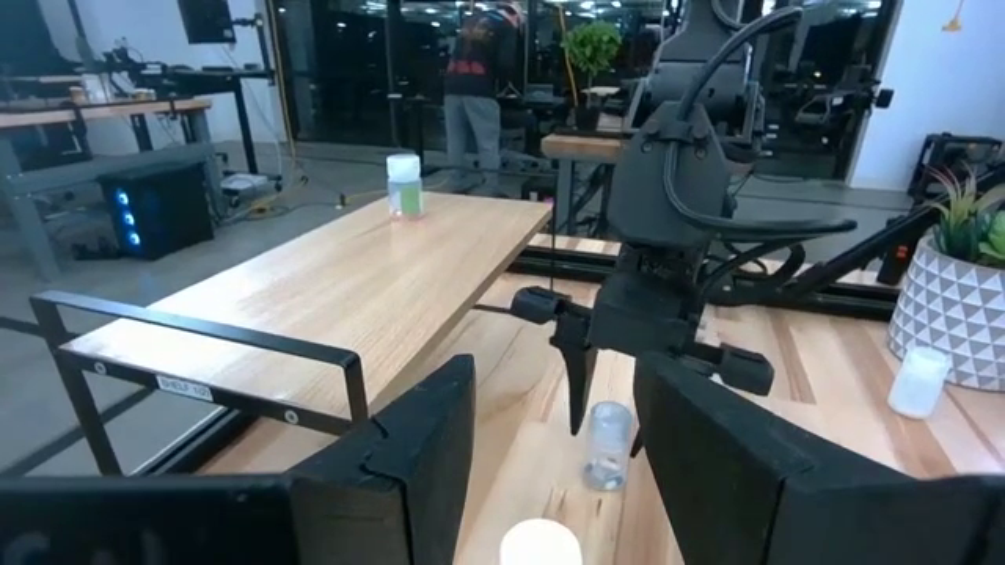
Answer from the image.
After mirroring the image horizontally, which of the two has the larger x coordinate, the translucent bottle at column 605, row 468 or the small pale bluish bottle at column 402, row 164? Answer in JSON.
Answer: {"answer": "the small pale bluish bottle"}
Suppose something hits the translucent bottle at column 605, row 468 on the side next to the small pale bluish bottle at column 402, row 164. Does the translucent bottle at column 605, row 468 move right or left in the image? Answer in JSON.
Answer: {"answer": "right"}
